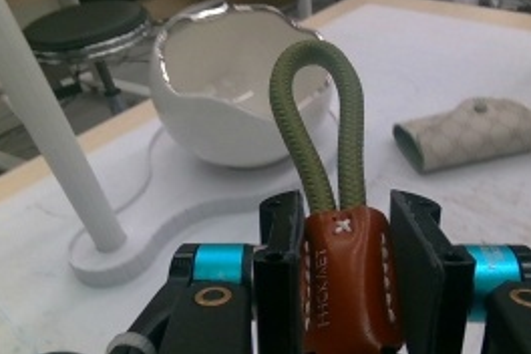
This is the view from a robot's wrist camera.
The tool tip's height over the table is 0.132 meters.
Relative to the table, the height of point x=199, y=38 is 0.101 meters.
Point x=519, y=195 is 0.000 meters above the table.
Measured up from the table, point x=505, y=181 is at 0.000 meters.
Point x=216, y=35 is 0.099 meters above the table.
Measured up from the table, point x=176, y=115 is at 0.076 meters.
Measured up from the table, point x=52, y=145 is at 0.096 meters.
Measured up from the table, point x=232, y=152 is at 0.046 meters.
